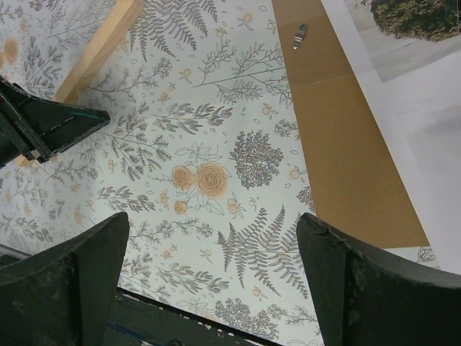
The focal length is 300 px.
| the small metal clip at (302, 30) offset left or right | 8.8 cm right |
